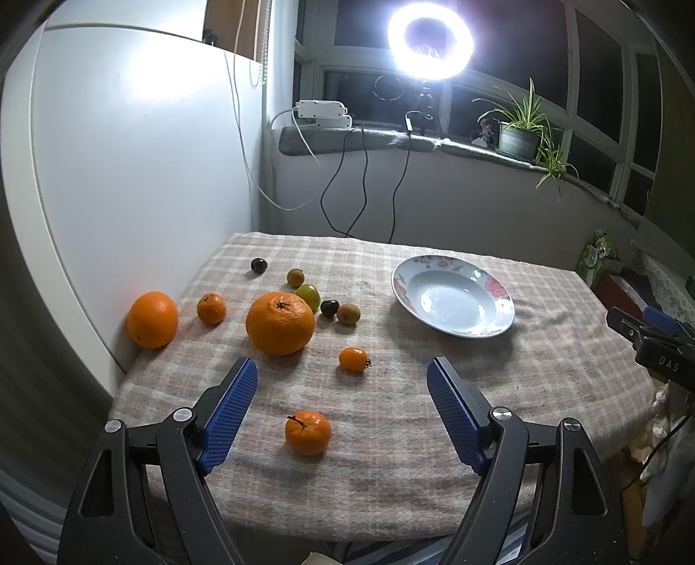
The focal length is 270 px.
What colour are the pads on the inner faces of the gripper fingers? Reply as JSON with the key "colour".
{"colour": "blue"}
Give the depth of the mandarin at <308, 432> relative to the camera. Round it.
7 in
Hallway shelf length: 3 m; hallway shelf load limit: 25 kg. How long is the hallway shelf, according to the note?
The hallway shelf is 3 m long.
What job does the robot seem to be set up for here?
It seems to be set up to pick up the fruit on the table, perhaps to put it on the plate.
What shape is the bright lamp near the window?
The lamp is shaped like a ring.
